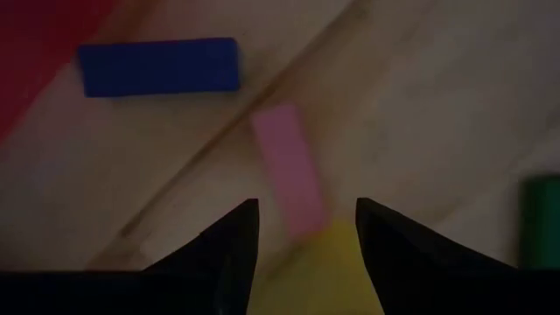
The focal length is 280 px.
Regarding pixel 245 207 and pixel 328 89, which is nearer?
pixel 245 207

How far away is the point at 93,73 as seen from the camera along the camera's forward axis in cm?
14.0

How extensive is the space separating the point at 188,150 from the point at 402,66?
0.431 ft

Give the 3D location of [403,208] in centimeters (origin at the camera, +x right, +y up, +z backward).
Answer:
(7.9, -3.1, -18.2)

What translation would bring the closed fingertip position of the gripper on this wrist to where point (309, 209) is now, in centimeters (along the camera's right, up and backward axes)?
(0.6, -1.1, -6.1)

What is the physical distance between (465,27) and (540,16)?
0.137 feet

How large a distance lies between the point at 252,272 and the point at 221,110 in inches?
3.82

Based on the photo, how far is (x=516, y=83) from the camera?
0.543 ft

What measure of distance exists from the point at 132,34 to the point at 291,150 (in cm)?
10.4

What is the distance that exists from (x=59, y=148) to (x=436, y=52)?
0.22 meters

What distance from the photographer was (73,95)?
0.15 metres

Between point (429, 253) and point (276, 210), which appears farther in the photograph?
point (276, 210)

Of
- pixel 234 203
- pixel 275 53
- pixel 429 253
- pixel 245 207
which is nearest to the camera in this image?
pixel 429 253

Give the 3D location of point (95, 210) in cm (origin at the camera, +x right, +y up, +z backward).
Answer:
(-11.2, -3.0, -17.0)

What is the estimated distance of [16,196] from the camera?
165 mm

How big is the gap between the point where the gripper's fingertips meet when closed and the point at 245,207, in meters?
0.03

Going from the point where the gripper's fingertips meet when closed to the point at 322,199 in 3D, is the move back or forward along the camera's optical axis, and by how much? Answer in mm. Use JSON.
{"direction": "forward", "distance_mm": 65}

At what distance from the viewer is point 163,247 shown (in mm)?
179

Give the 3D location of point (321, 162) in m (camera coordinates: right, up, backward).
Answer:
(0.024, -0.001, -0.171)

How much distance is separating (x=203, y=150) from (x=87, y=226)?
8.7 cm

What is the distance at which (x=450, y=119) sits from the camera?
0.553ft

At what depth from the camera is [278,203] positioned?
174mm

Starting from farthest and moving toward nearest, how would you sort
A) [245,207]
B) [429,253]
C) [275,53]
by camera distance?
[275,53]
[245,207]
[429,253]

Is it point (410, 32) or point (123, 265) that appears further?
point (123, 265)

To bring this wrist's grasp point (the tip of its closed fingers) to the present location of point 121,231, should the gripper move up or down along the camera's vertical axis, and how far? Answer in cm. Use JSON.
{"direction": "down", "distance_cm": 2.5}

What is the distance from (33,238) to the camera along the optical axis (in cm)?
17.2

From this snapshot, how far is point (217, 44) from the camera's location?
0.14 m
